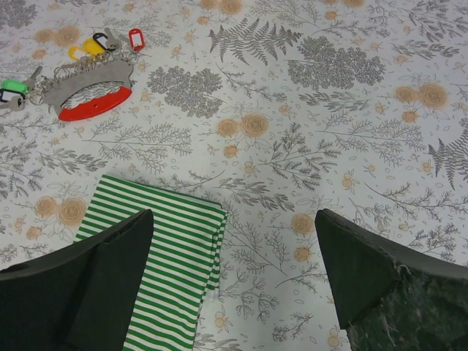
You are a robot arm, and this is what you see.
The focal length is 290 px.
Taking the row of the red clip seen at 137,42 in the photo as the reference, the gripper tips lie below it.
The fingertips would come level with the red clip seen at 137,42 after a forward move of 40.5cm.
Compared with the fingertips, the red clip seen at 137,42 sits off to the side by 17.0cm to the left.
